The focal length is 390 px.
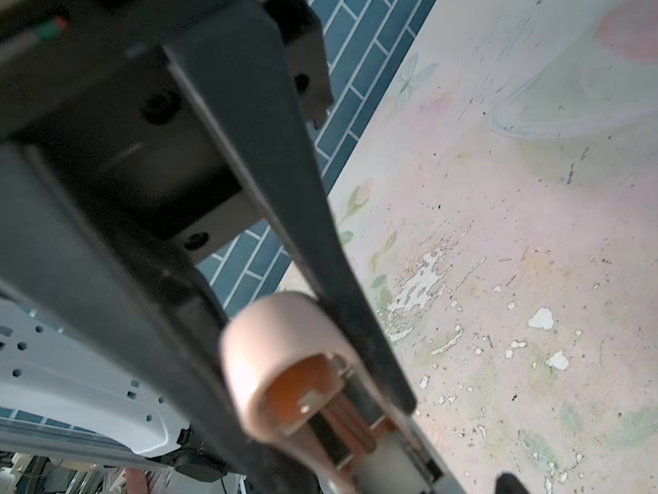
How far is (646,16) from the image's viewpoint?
342 mm

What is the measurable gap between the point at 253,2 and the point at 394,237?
448 millimetres

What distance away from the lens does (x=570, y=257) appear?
0.987 ft

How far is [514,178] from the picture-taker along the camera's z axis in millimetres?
385

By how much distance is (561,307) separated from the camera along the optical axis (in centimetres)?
29.0

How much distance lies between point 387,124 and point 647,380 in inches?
20.33

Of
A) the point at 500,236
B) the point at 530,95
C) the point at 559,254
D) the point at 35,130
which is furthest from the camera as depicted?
the point at 530,95

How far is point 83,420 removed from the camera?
1.165ft

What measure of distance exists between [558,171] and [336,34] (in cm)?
50.7

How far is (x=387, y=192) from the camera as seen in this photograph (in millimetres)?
566

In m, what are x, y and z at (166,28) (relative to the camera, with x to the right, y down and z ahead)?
(-0.025, -0.032, 0.068)

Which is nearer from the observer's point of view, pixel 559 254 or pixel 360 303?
pixel 360 303

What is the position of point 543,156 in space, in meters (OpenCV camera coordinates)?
(0.213, -0.083, 0.368)

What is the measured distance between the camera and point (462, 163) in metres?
0.46

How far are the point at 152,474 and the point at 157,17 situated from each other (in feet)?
3.04

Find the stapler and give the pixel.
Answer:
[279, 365]

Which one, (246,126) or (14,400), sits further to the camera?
(14,400)

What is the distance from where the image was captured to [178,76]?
0.234 feet
